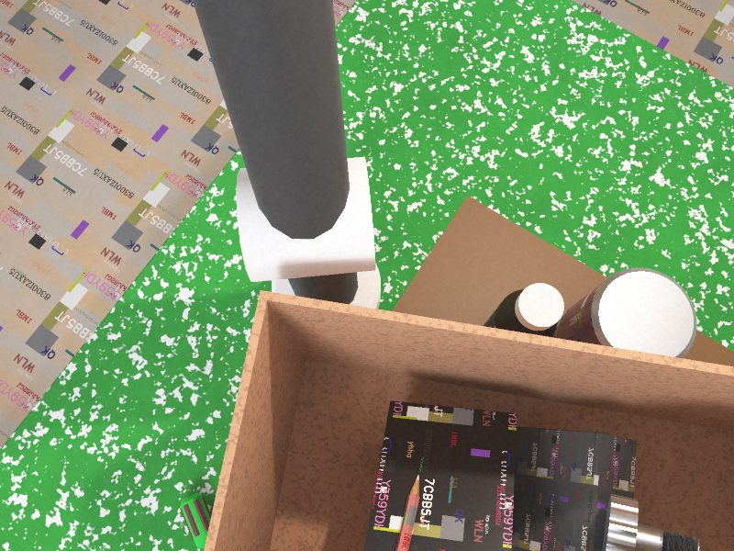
Operator: For this image, determine the depth of the surface at column 665, row 541. [centimetres] Answer in a sentence.
Robot: The camera is 41.8 centimeters from the surface at column 665, row 541.
Operator: What's the z-distance of the can seen at column 634, row 314 from the camera in centimetres? Tell me briefly.
Robot: Roughly 47.6 centimeters from the viewpoint.
Operator: Estimate the distance that separates the can seen at column 634, row 314 and the surface at column 391, row 527. [centimetres] Tell me briefly.
Robot: 22.2 centimeters
Operator: Is the surface at column 425, row 184 more than 100 centimeters from where the picture was taken?
Robot: No
Operator: Quick one: depth of the screwdriver seen at column 196, row 518 in centimetres? Tell me briefly.
Robot: Approximately 53.0 centimeters.
Operator: Taking depth into account, what's the distance between the surface at column 10, row 418 and the screwdriver seen at column 196, row 518 in centimetres? Tell me briefly.
Robot: 84.6 centimeters or so.
